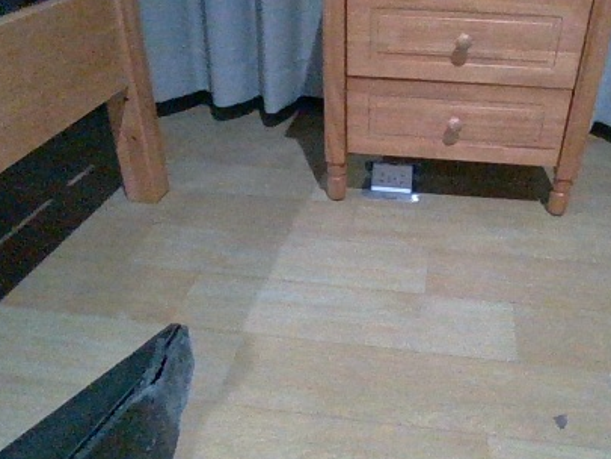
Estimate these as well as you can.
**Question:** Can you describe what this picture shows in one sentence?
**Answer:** A wooden nightstand with two visible drawers stands on a light wood-look floor in front of a curtain, with part of a wooden bed frame on the left and a dark gripper tip at the lower left.

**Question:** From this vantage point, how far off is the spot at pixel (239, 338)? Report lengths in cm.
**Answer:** About 84.9 cm.

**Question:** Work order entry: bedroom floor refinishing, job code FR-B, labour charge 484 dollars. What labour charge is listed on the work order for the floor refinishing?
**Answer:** The listed labour charge is 484 dollars.

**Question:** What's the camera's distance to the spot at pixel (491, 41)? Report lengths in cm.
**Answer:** About 88.2 cm.

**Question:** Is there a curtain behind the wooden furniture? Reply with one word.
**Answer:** Yes

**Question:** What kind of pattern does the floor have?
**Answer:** Wood-look planks with visible seams

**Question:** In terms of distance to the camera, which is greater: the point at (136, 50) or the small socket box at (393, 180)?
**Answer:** The small socket box.

